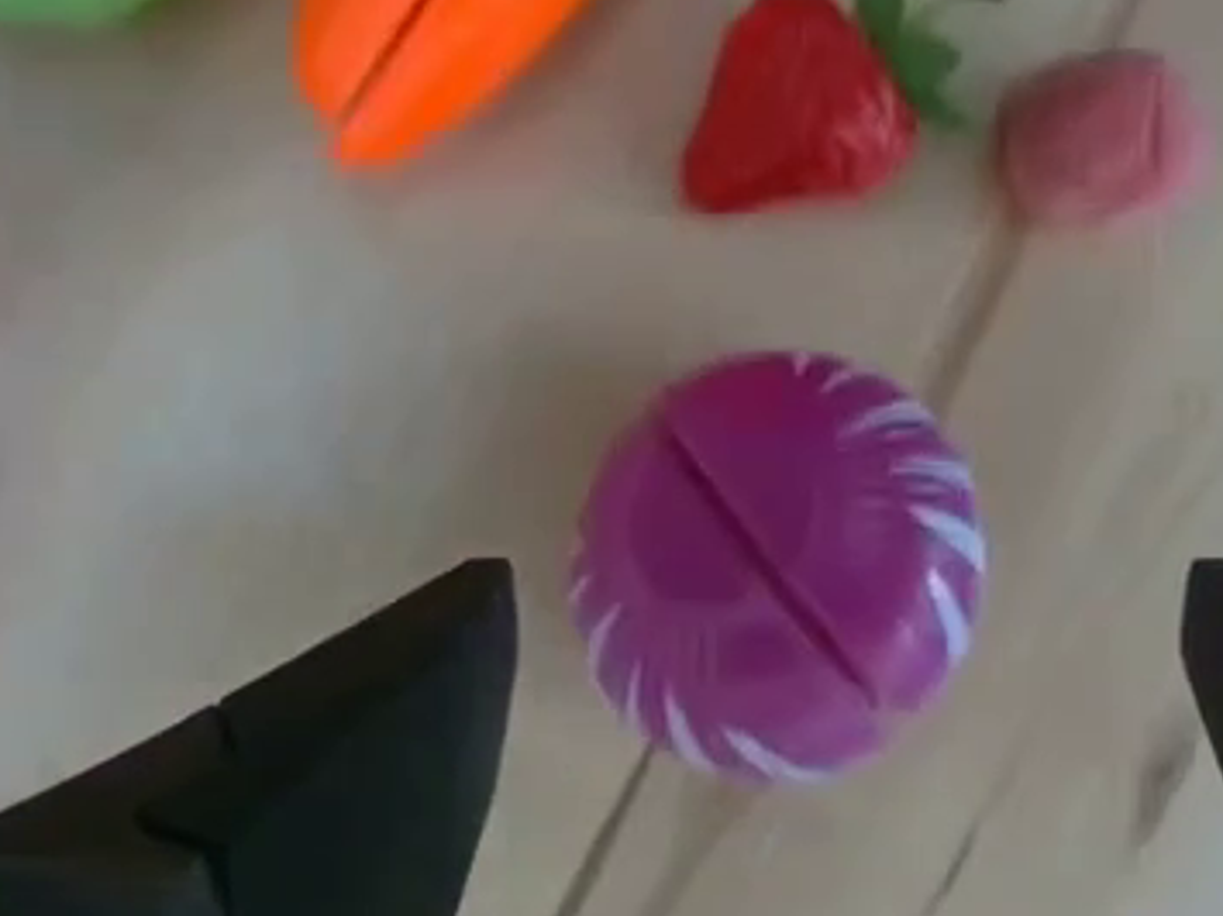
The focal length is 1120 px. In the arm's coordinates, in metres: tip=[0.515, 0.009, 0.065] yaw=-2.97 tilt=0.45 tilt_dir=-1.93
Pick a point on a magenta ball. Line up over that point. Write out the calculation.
Magenta ball: at (776, 556)
Going straight down, the gripper lands at: (828, 589)
Error right in the image ≈ -0.005 m
Error up in the image ≈ 0.004 m
Image right, in the arm's axes = (cos(yaw), sin(yaw)) = (cos(-2.97), sin(-2.97)) = (-0.985, -0.171)
Image up, in the arm's axes = (-sin(yaw), cos(yaw)) = (0.171, -0.985)
Move = error right × image right + error up × image up = -0.005 × (-0.985, -0.171) + 0.004 × (0.171, -0.985) = (0.006, -0.003) m
New position = tip + move = (0.515, 0.009) + (0.006, -0.003) = (0.521, 0.006) m
Length of the move = √(0.006² + (-0.003)²) = 0.007 m
Lined up before the move (within 0.02 m)? 0.007 < 0.02, so yes
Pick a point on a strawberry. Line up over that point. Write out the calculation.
Strawberry: at (831, 74)
Going straight down, the gripper lands at: (828, 589)
Error right in the image ≈ 0.007 m
Error up in the image ≈ 0.068 m
Image right, in the arm's axes = (cos(yaw), sin(yaw)) = (cos(-2.97), sin(-2.97)) = (-0.985, -0.171)
Image up, in the arm's axes = (-sin(yaw), cos(yaw)) = (0.171, -0.985)
Move = error right × image right + error up × image up = 0.007 × (-0.985, -0.171) + 0.068 × (0.171, -0.985) = (0.005, -0.068) m
New position = tip + move = (0.515, 0.009) + (0.005, -0.068) = (0.520, -0.059) m
Length of the move = √(0.005² + (-0.068)²) = 0.068 m
Lined up before the move (within 0.02 m)? 0.068 ≥ 0.02, so no
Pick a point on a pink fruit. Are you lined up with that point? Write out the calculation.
Pink fruit: at (1100, 125)
Going straight down, the gripper lands at: (828, 589)
Error right in the image ≈ 0.050 m
Error up in the image ≈ 0.065 m
Image right, in the arm's axes = (cos(yaw), sin(yaw)) = (cos(-2.97), sin(-2.97)) = (-0.985, -0.171)
Image up, in the arm's axes = (-sin(yaw), cos(yaw)) = (0.171, -0.985)
Move = error right × image right + error up × image up = 0.050 × (-0.985, -0.171) + 0.065 × (0.171, -0.985) = (-0.038, -0.073) m
New position = tip + move = (0.515, 0.009) + (-0.038, -0.073) = (0.477, -0.064) m
Length of the move = √((-0.038)² + (-0.073)²) = 0.082 m
Lined up (within 0.02 m)? 0.082 ≥ 0.02, so no
